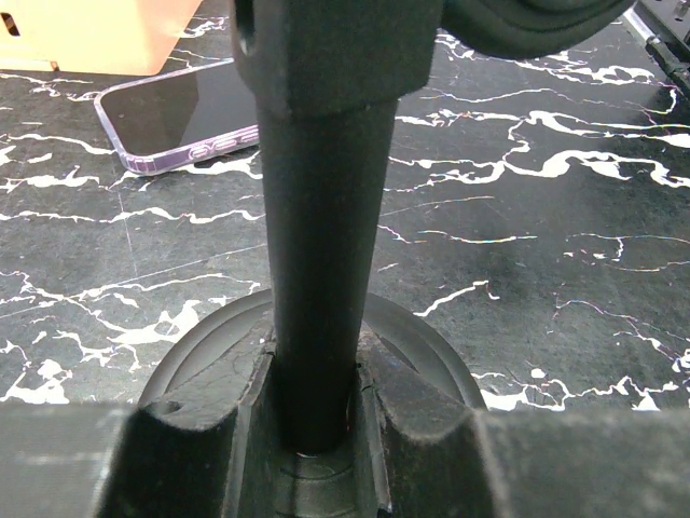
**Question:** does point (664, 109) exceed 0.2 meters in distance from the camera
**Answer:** Yes.

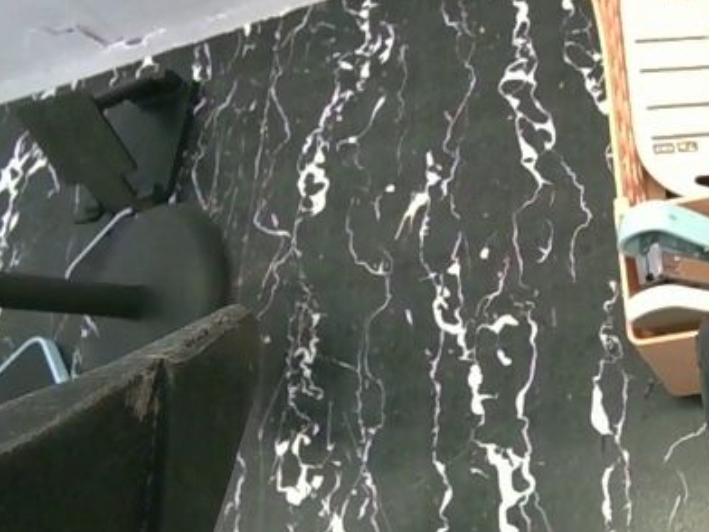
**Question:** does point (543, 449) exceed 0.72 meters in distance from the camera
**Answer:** No.

